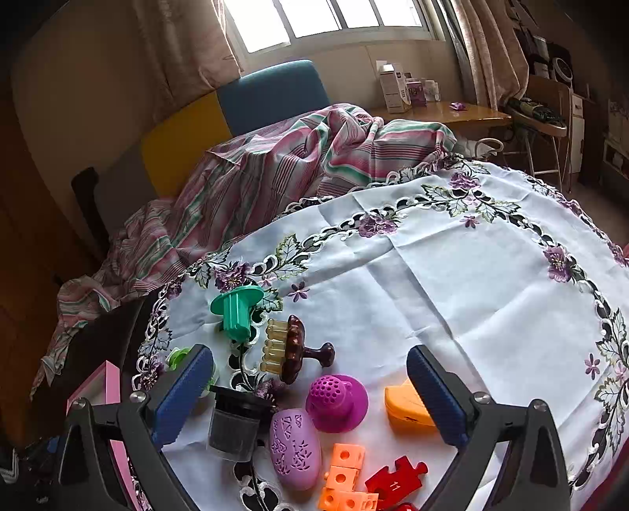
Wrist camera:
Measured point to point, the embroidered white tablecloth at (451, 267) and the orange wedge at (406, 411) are 17.9 centimetres apart.
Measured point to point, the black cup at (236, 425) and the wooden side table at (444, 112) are 109.0 centimetres apart.
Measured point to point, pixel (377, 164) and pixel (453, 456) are 47.1 centimetres apart.
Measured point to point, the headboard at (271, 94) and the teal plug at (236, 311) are 80.2 centimetres apart.
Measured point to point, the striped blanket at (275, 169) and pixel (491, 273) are 42.9 centimetres apart.
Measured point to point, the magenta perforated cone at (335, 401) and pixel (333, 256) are 20.4 centimetres apart.
